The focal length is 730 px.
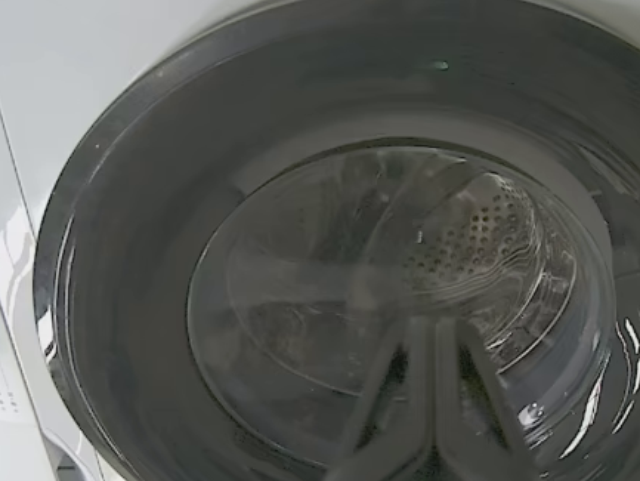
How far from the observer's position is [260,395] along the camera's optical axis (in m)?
0.554

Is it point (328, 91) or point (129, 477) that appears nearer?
point (328, 91)

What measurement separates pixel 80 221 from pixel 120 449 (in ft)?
0.616

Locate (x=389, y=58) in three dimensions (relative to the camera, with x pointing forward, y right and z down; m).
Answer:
(0.354, 0.034, -0.090)

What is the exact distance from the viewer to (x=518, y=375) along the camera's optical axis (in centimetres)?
54.5

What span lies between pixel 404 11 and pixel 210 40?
9.4 centimetres

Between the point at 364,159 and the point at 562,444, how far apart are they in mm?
264

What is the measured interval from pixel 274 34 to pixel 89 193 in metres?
0.139

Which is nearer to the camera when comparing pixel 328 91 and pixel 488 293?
pixel 328 91

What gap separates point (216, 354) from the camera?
52.9 cm

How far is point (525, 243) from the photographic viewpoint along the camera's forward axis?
0.494 meters

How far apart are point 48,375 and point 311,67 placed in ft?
1.035

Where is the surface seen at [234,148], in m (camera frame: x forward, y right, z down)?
(0.401, -0.046, -0.050)

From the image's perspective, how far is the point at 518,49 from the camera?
0.341 m

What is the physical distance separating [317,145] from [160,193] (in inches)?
3.60

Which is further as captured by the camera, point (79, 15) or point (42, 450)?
point (42, 450)

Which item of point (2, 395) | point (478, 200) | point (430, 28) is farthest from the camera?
point (2, 395)

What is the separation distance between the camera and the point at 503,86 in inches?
14.20

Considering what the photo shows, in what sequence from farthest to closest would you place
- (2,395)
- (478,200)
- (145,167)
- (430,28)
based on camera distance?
(2,395)
(478,200)
(145,167)
(430,28)

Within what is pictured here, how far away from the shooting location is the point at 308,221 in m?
0.485

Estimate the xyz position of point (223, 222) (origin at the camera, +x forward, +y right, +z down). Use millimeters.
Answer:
(463, -59, -11)

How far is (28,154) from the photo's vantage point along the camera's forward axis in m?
0.447

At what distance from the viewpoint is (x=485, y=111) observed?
376 mm
